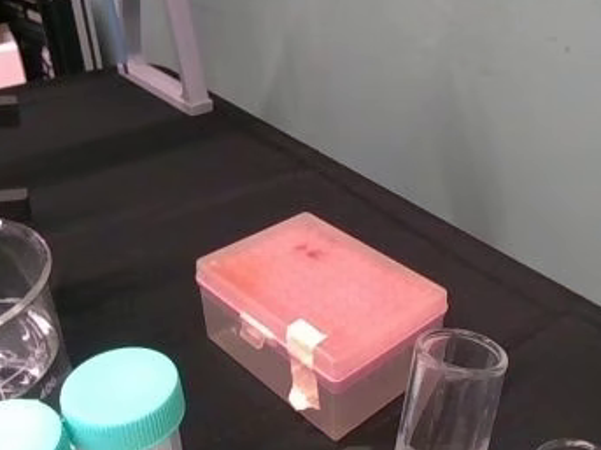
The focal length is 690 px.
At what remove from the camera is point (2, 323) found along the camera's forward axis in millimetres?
244

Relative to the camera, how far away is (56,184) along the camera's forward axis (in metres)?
0.59

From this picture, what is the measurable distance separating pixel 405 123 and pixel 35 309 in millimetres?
739

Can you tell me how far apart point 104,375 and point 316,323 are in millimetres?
142

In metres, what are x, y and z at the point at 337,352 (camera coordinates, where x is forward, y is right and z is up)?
(0.317, 0.017, -0.059)

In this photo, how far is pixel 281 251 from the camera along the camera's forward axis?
395 mm

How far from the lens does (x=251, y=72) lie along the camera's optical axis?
1.23 m

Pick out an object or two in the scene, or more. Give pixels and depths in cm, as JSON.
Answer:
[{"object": "tube", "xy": [447, 443], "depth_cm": 13.9}]

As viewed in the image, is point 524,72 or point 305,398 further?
point 524,72

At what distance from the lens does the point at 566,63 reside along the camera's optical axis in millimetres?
698

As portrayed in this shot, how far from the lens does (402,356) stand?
0.35m

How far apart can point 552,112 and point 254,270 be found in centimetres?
48.7

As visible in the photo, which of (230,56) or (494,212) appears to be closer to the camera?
(494,212)

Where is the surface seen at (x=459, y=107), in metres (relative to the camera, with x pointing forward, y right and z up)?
(0.846, 0.199, 0.146)

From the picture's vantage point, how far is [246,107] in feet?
4.21

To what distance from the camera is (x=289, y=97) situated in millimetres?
1155

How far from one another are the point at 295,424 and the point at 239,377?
0.159 feet

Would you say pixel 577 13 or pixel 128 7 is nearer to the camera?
pixel 577 13
